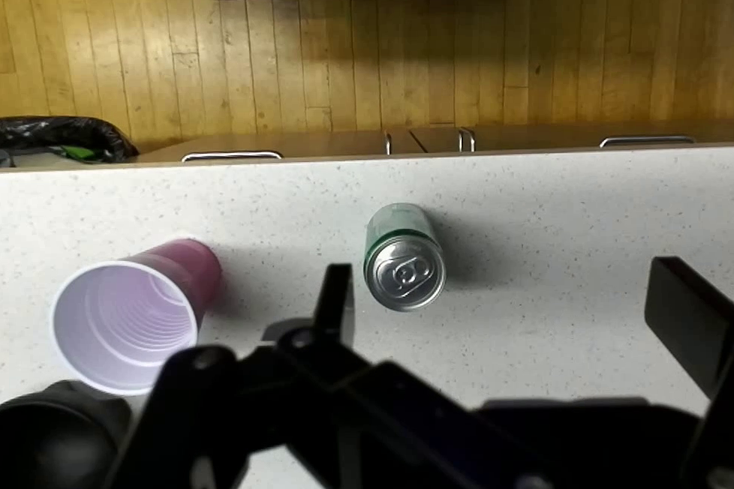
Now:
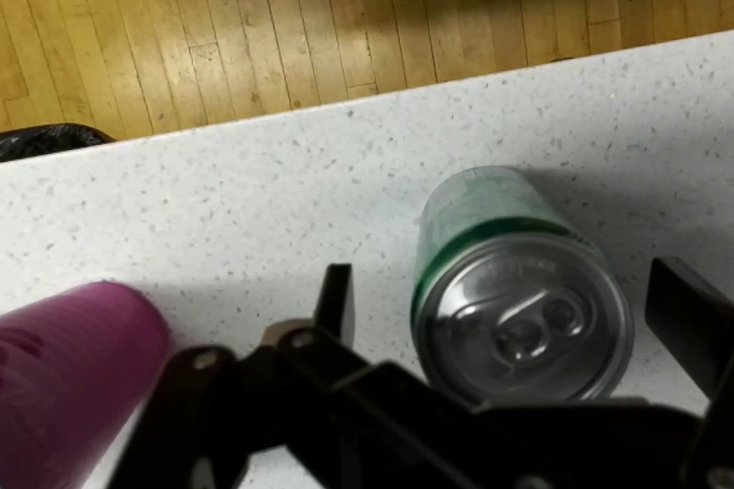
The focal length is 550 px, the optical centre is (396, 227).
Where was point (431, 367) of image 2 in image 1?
[370, 282]
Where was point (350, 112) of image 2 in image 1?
[338, 167]
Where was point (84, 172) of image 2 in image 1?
[190, 178]
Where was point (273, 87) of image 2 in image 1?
[242, 97]
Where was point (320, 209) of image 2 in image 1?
[315, 214]
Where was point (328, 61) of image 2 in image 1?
[292, 84]
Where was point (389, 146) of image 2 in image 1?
[356, 186]
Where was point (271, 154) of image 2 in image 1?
[294, 183]
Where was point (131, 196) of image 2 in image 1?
[214, 194]
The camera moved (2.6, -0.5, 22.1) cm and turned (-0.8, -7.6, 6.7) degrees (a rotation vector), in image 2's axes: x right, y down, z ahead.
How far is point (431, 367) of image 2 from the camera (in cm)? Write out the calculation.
Match in image 1: (370, 282)
Lens distortion: small
Without the rotation = (370, 282) rotated by (0.8, 7.6, -6.7) degrees = (449, 273)
Disparity in y = 273 - 367 = -94 px
Pixels from centre = 273 - 227 = 46 px
Depth = (focal length · move down - pixels from centre · move ahead) / disparity = (550 · (-0.5) - 46 · 22.1) / (-94) = (-275 - 1016.6) / (-94) = -1291.6 / (-94) = 13.7 cm
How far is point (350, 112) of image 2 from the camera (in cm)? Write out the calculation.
Match in image 1: (338, 167)
Lens distortion: small
Without the rotation = (338, 167) rotated by (0.8, 7.6, -6.7) degrees = (404, 163)
Disparity in x = 404 - 350 = 54 px
Pixels from centre = 404 - 396 = 8 px
Depth = (focal length · move right - pixels from centre · move ahead) / disparity = (550 · 2.6 - 8 · 22.1) / 54 = (1430 - 176.8) / 54 = 1253.2 / 54 = 23.2 cm
